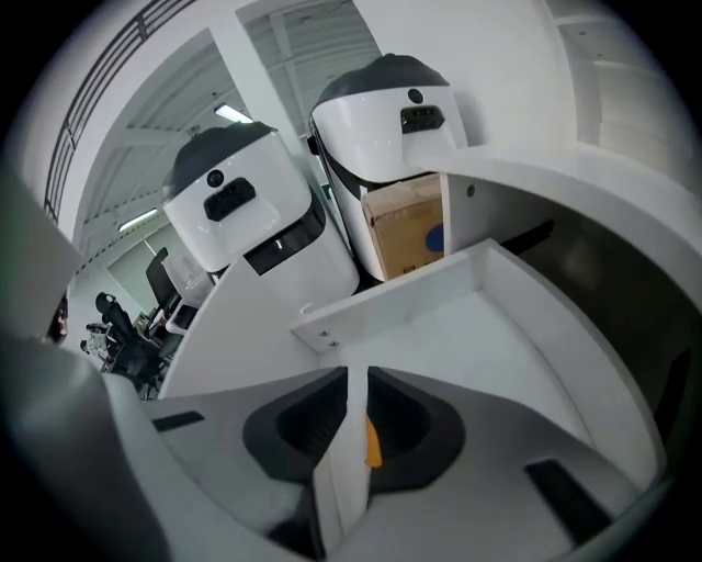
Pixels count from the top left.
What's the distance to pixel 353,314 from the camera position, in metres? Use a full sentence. The depth of pixel 353,314 is 0.206 meters.
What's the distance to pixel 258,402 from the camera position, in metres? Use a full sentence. The depth of pixel 258,402 is 0.058 meters.
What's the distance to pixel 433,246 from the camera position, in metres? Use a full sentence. The depth of pixel 433,246 is 0.323 meters.
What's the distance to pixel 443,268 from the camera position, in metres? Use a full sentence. The depth of pixel 443,268 is 0.188 meters.
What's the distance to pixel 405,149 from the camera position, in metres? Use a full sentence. The depth of pixel 405,149 is 0.419 meters.
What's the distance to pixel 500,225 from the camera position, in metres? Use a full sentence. The depth of pixel 500,225 is 0.191 meters.
